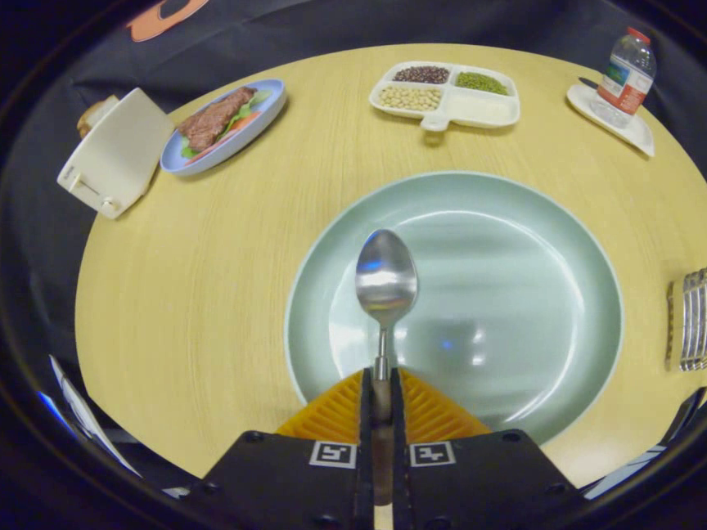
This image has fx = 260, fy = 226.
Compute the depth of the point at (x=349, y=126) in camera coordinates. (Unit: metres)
Around 0.240 metres.
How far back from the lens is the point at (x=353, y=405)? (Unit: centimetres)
Around 10.3 centimetres.
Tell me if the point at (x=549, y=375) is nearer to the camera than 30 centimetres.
Yes.
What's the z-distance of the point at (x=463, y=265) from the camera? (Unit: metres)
Around 0.155 metres.
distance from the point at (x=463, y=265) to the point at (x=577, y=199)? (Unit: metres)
Around 0.128 metres.
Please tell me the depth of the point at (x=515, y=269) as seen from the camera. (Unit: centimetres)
Around 14.5 centimetres.
